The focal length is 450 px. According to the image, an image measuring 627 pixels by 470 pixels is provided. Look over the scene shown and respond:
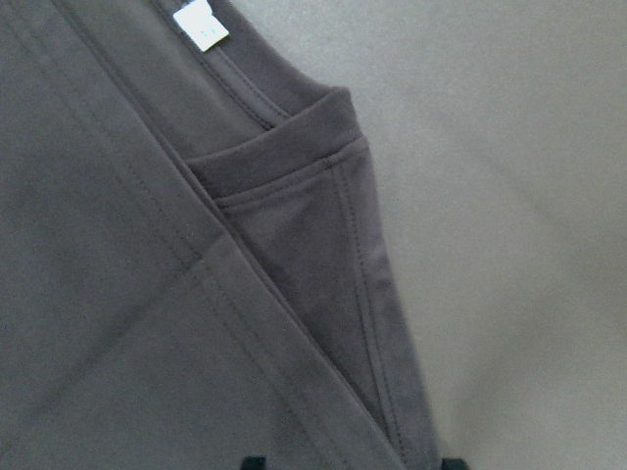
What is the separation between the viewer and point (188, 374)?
162 millimetres

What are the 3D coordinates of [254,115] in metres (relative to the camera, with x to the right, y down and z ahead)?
(-0.022, -0.043, 0.164)

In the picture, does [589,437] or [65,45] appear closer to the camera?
[589,437]

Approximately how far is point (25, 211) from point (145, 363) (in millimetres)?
74

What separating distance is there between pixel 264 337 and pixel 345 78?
0.097 meters

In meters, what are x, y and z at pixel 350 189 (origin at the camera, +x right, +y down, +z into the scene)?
(0.012, -0.016, 0.159)

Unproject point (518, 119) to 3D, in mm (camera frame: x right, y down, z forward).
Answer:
(70, -39, 156)

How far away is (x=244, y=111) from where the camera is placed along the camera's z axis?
6.47 inches

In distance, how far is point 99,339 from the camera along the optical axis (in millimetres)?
167

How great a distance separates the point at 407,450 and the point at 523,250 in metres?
0.079

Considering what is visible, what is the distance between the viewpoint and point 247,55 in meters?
0.165

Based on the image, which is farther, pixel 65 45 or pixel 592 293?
pixel 65 45

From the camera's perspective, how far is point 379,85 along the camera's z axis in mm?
162

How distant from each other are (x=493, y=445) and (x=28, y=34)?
8.96 inches

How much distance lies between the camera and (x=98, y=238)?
6.63 inches

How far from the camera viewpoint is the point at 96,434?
16.6 centimetres

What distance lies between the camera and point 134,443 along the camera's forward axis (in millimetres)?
164

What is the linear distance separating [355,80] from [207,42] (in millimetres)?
56

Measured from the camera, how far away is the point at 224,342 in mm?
162
